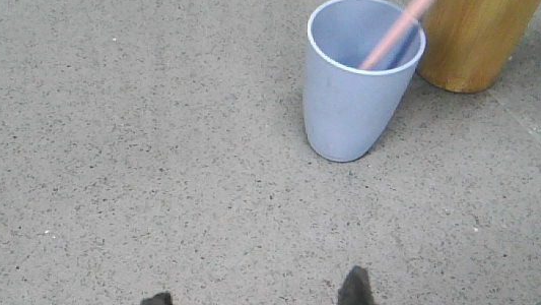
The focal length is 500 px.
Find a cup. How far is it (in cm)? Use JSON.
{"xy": [358, 87], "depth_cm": 32.0}
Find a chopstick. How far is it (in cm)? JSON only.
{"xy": [394, 38], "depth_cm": 34.4}
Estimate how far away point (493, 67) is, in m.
0.432
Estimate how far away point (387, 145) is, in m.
0.417
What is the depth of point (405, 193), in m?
0.392
